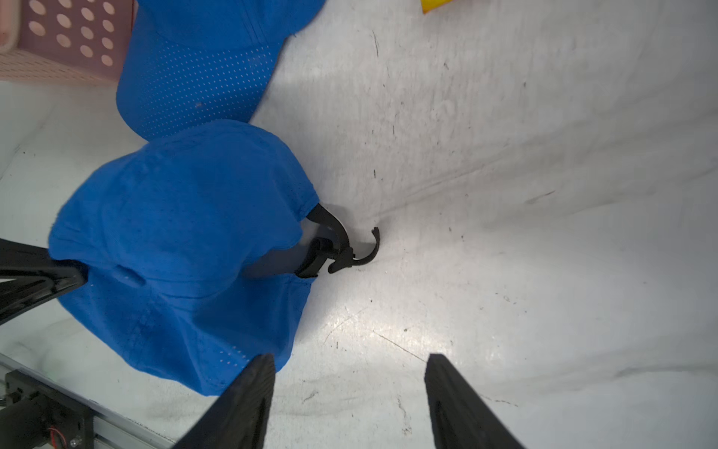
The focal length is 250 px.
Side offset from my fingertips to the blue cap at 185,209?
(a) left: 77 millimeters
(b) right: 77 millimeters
a

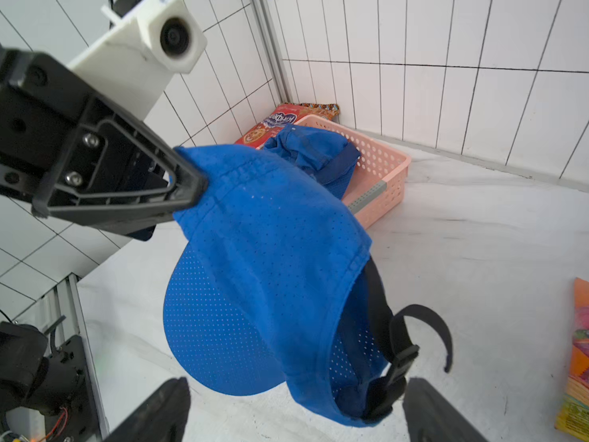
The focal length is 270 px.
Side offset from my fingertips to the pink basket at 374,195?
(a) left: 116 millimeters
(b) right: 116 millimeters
b

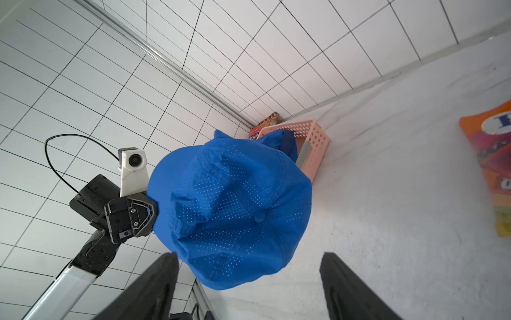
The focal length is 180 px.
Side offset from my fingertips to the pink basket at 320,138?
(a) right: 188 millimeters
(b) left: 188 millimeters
a

